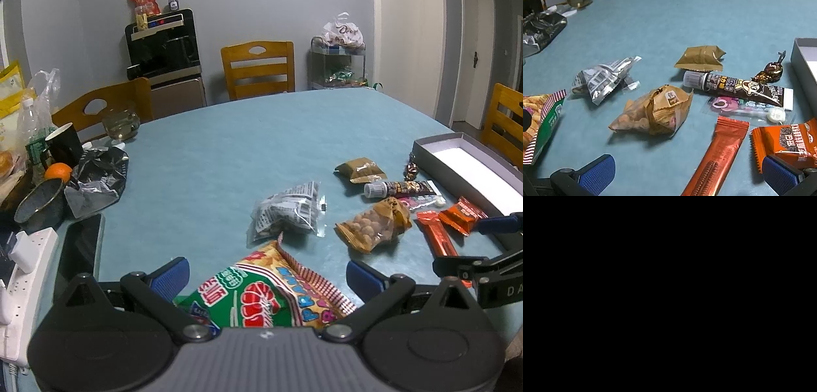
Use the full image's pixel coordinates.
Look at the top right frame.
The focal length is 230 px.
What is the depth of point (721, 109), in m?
0.251
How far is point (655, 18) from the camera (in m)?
0.488
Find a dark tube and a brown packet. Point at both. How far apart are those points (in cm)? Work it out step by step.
Dark tube: pixel (740, 87), depth ≈ 25.9 cm
Brown packet: pixel (700, 58), depth ≈ 29.3 cm
Gap across the image ≈ 5.9 cm
Depth gap = 29.3 − 25.9 = 3.4 cm
Distance = √(gap across the image² + depth gap²) = √(5.9² + 3.4²) = 6.8 cm
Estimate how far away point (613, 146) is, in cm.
23.4
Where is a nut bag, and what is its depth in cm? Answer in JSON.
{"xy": [654, 112], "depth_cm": 20.3}
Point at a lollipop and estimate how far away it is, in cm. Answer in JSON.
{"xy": [746, 109], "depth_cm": 24.4}
